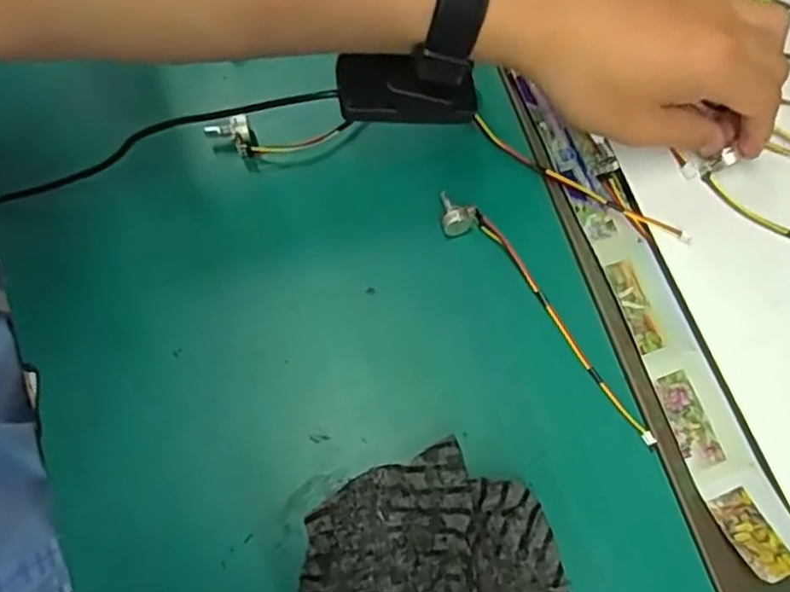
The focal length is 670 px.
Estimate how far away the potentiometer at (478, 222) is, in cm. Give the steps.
Edges: (439, 213), (658, 443)
True size ≈ 17.4 cm
Size in pixels = sqrt((658 - 439)^2 + (443 - 213)^2) = 318 px
Distance = focal length * true size / size in pixels = 670 * 17.4 / 318 = 36.7 cm
